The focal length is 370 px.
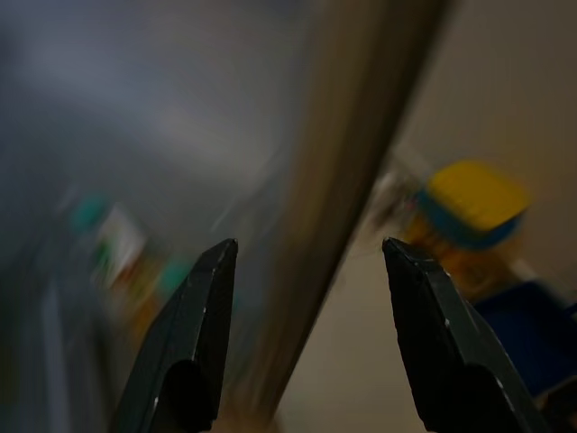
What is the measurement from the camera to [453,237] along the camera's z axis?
0.942 metres

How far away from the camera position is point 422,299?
81 mm

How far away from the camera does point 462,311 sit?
75 mm

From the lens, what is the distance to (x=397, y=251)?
10.0 centimetres

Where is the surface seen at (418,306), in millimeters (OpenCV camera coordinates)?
(29, 21, 83)

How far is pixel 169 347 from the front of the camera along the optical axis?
0.227 feet

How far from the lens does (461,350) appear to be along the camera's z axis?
0.067m

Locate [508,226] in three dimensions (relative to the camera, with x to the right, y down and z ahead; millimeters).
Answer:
(552, 33, 927)

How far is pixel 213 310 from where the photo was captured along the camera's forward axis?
8.2 centimetres

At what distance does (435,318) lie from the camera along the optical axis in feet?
0.244

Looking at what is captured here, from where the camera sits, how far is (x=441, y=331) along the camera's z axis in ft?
0.235
